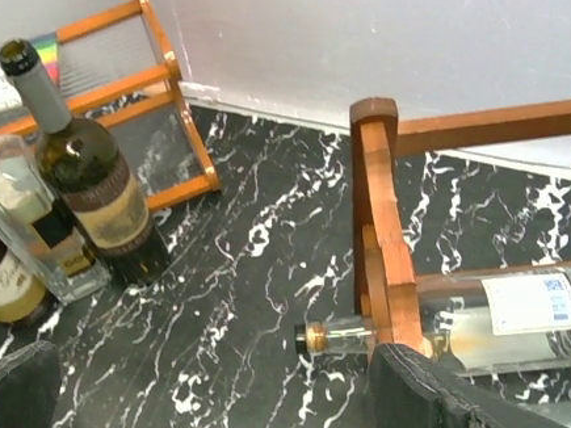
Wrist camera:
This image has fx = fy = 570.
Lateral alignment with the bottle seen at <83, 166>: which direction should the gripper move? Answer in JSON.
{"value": "left"}
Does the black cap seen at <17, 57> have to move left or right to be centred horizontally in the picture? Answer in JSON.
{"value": "right"}
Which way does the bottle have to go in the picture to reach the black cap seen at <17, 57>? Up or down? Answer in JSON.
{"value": "up"}
